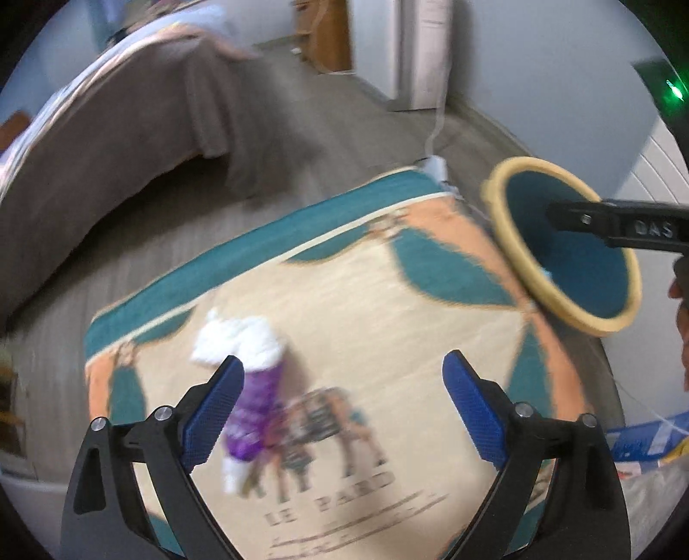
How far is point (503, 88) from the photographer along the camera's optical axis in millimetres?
557

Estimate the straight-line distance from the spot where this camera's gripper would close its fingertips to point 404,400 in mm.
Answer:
98

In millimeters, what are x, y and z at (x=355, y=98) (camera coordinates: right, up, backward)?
(42, 772, -905)

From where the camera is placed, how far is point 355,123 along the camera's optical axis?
792 mm

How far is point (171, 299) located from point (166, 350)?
5.5 centimetres

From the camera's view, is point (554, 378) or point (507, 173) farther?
point (507, 173)

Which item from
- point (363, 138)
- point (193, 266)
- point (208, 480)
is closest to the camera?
point (208, 480)

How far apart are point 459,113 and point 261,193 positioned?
808 millimetres

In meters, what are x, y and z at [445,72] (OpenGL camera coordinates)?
(0.367, 0.777, -0.688)

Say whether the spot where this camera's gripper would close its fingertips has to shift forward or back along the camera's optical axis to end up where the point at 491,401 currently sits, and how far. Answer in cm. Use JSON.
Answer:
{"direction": "back", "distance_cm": 6.0}

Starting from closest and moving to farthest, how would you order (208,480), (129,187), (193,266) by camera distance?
(208,480) → (193,266) → (129,187)

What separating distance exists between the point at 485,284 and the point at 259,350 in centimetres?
20.5

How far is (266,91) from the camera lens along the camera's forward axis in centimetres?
102.9

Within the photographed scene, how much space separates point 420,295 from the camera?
23.0cm

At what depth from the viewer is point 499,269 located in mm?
230

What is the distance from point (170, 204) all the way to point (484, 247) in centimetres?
82.6

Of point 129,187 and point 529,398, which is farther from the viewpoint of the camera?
point 129,187

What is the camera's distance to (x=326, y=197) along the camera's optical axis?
62.0cm

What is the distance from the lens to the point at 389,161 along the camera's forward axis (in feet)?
2.222

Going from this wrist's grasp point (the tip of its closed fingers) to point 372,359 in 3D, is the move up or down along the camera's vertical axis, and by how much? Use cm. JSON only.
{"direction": "down", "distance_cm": 2.7}

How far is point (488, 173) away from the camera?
0.646 m

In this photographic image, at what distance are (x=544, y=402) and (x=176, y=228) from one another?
32.36 inches

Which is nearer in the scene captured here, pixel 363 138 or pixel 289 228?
pixel 289 228

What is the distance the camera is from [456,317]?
8.54 inches

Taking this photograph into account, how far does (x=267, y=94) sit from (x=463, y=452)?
1436mm

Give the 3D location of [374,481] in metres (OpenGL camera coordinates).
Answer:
(0.023, -0.154, -0.165)

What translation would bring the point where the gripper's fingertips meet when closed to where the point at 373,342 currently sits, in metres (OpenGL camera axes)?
(0.024, -0.014, -0.088)
